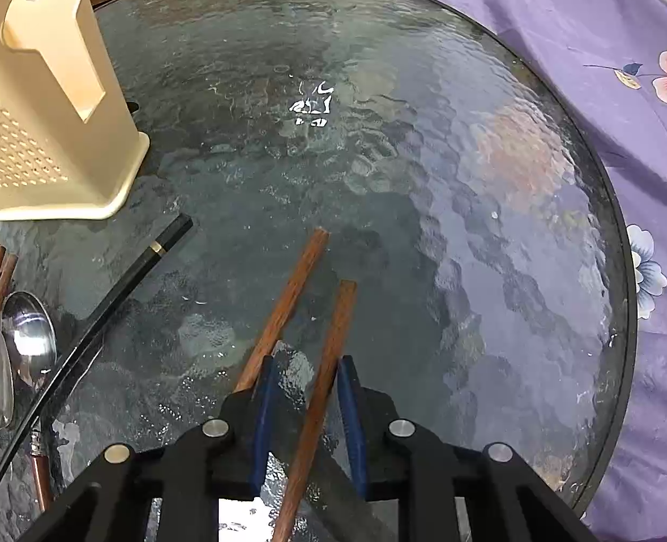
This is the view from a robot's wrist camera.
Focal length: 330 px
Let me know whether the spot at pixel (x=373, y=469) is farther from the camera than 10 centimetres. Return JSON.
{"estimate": false}
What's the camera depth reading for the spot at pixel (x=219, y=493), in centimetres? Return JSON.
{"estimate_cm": 5.8}
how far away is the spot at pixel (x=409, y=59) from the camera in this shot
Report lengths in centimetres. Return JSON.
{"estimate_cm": 22.7}
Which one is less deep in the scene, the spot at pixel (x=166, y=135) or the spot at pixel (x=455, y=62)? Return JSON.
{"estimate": "spot at pixel (x=166, y=135)"}
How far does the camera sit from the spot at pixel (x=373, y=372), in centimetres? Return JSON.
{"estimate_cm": 13.4}
